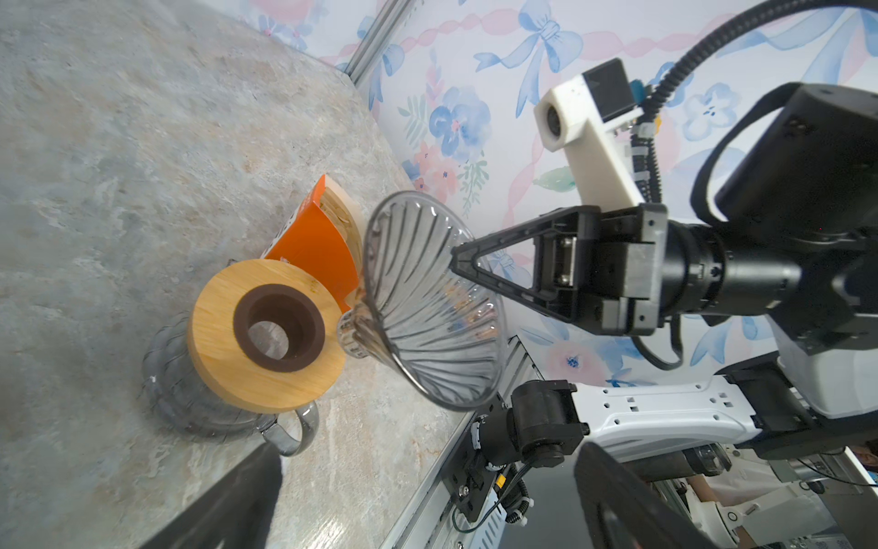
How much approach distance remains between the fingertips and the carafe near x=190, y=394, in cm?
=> 9.1 centimeters along the approach axis.
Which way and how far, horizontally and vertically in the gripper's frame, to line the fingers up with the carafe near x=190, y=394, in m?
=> The gripper should go 0.158 meters left and 0.066 meters down.
